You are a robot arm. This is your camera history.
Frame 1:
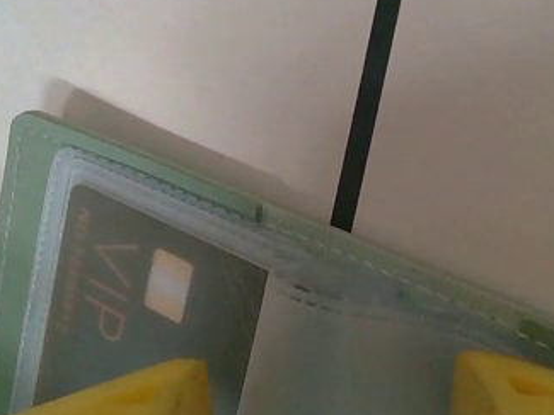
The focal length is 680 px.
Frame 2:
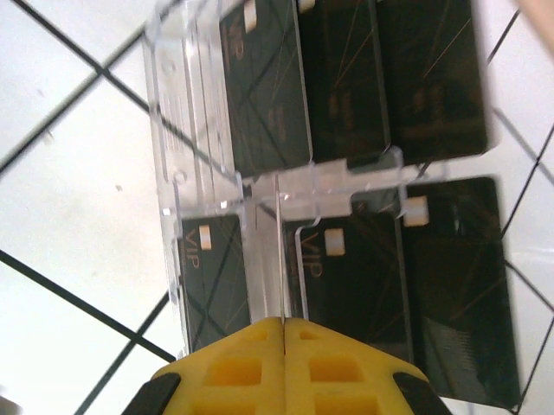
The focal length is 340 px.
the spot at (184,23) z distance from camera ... 0.195 meters.
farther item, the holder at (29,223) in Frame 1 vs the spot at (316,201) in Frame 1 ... The holder at (29,223) in Frame 1.
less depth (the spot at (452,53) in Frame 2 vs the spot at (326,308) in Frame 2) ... The spot at (452,53) in Frame 2.
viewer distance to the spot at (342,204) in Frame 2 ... 0.145 meters.
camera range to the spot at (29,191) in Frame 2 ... 0.163 meters.
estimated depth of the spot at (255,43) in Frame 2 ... 0.155 meters.
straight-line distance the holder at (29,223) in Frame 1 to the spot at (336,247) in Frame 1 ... 0.066 meters.
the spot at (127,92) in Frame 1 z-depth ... 0.130 meters.
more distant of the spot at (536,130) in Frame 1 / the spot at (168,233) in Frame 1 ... The spot at (168,233) in Frame 1.
